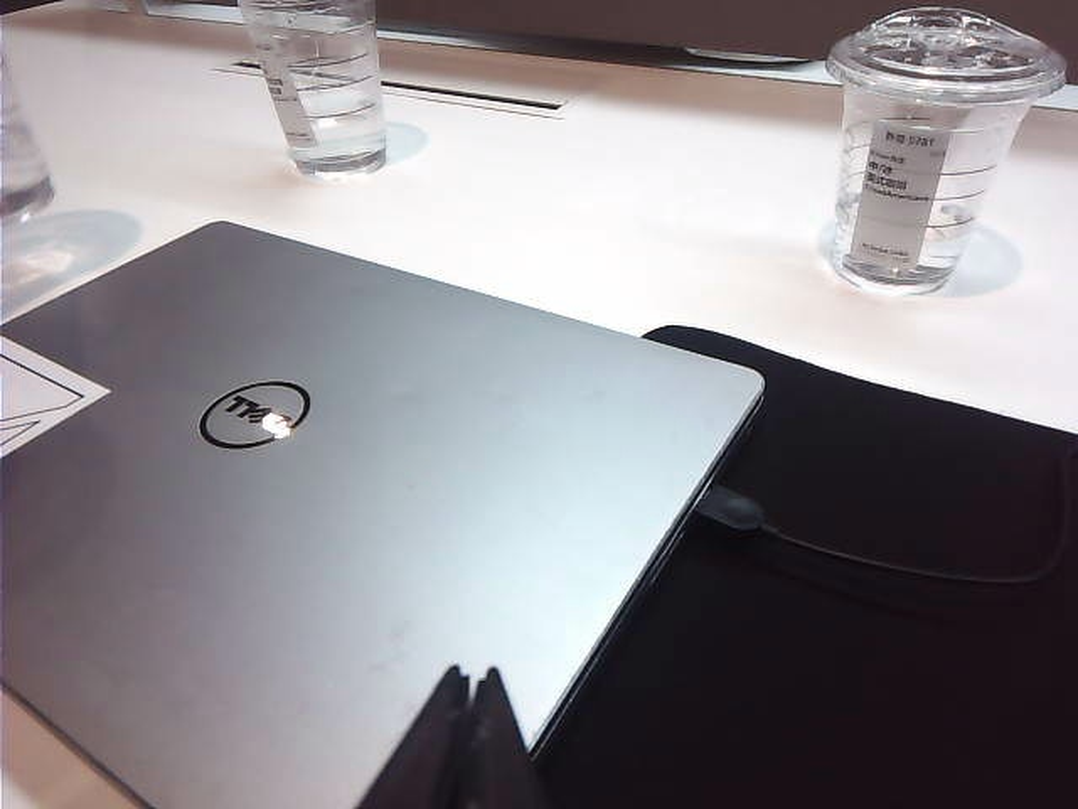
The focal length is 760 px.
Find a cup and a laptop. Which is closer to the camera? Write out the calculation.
Cup: pixel (315, 46), depth ≈ 48.2 cm
Laptop: pixel (349, 479), depth ≈ 26.4 cm
Depths: 26.4 < 48.2
Answer: laptop
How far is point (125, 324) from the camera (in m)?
0.353
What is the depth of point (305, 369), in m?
0.317
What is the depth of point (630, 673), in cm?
22.0
